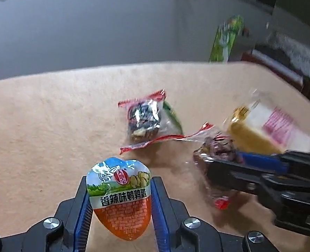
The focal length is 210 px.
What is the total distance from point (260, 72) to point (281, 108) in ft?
0.50

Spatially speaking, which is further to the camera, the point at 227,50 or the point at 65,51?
the point at 227,50

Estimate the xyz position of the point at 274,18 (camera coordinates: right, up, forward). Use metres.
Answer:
(0.755, 0.639, 1.039)

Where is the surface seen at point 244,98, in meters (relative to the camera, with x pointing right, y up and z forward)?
(0.158, 0.048, 0.352)

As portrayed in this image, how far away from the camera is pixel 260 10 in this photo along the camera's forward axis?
1001 mm

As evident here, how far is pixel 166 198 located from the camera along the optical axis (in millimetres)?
98

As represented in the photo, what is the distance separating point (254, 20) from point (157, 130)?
118.9 cm

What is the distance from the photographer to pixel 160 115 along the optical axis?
0.20 meters

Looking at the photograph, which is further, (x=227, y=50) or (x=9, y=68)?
(x=227, y=50)

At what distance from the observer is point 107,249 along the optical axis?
0.410 feet

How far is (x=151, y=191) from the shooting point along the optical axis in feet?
0.36

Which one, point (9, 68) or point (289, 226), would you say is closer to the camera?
point (289, 226)

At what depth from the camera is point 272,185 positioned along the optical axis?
0.11m

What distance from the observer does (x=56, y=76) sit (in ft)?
0.93

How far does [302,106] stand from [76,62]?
0.71 meters

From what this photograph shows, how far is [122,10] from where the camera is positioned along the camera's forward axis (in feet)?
2.22

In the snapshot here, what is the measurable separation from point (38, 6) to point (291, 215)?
0.74 meters
